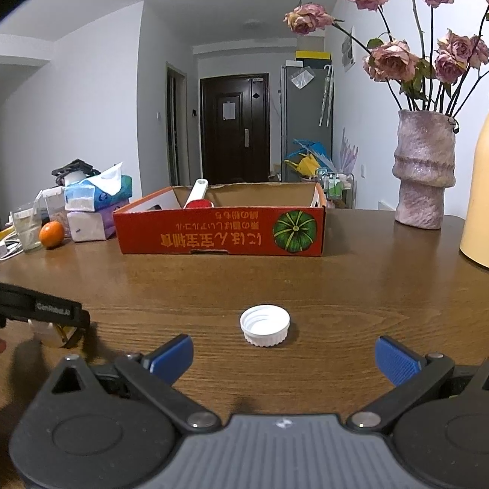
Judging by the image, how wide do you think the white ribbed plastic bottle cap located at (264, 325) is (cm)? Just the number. 4.0
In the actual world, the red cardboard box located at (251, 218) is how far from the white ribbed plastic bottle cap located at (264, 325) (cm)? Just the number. 18.0
